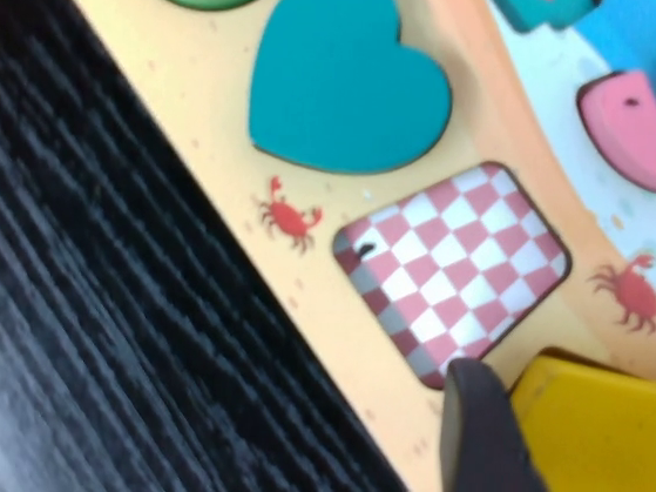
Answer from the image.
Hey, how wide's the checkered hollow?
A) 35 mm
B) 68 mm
A) 35 mm
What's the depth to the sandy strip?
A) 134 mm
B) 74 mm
A) 134 mm
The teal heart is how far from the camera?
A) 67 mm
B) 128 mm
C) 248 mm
B) 128 mm
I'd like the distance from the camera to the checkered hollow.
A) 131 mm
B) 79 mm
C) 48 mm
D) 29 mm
A) 131 mm
